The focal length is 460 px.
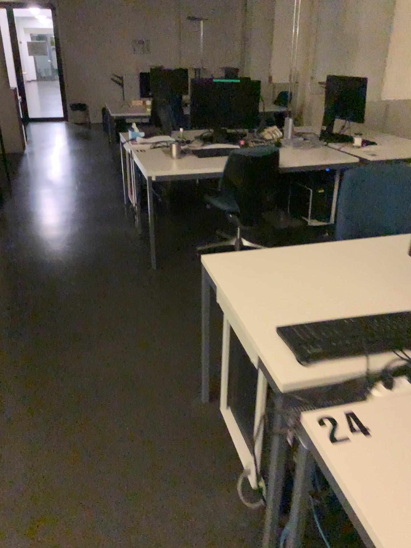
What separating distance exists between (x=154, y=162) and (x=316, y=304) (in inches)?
88.5

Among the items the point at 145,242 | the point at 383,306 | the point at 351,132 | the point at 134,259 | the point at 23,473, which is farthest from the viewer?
the point at 351,132

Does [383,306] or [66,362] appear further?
[66,362]

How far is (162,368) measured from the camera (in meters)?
2.32

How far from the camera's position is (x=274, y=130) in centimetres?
402

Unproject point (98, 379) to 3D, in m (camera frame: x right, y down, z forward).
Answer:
(-0.52, 0.54, 2.23)

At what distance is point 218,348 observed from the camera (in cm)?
250

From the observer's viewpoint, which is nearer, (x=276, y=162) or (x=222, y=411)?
(x=222, y=411)

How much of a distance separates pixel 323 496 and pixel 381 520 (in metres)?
0.73

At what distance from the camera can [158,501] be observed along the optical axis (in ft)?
5.35

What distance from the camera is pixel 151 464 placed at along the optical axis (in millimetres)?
1773

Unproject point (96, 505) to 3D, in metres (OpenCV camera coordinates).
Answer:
(-0.38, 0.83, 1.61)

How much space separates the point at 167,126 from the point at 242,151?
5.94 feet

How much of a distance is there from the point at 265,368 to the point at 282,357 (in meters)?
0.06

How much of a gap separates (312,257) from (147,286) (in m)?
1.60

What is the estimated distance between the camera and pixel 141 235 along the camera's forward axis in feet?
12.9

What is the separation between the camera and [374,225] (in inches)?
80.4

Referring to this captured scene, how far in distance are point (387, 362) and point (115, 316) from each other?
190cm

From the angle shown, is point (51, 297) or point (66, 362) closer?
point (66, 362)

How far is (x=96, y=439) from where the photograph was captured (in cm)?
189

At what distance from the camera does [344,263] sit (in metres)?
1.71

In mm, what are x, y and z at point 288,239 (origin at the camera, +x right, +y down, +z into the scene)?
(698, -234, 3801)

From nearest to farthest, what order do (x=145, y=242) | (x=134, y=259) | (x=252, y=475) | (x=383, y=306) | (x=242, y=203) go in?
(x=383, y=306)
(x=252, y=475)
(x=242, y=203)
(x=134, y=259)
(x=145, y=242)
